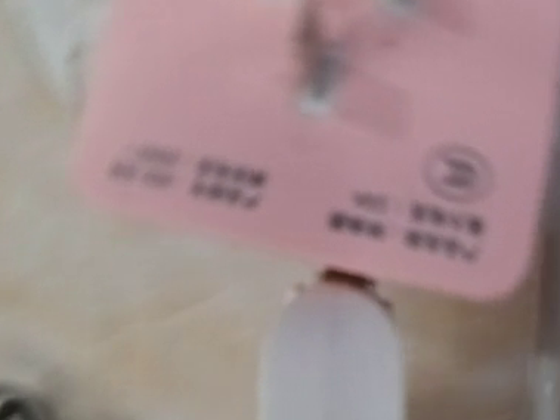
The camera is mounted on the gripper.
Input: Which object lies further away from the lens, the plug located at [328, 400] or the spot at pixel [240, 357]?
Output: the spot at pixel [240, 357]
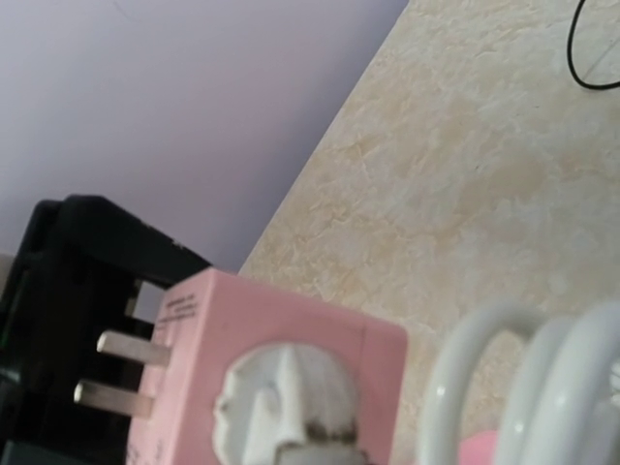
Input: Which object lies further away from the lens, the plug located at [282, 408] or the pink socket located at [378, 350]?
Output: the pink socket
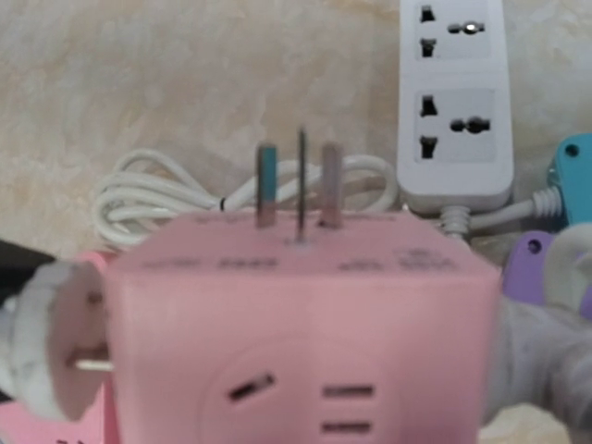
Input: Which object lies further away from the lens, the spot at pixel [468, 112] or the plug located at [42, 342]?
Output: the spot at pixel [468, 112]
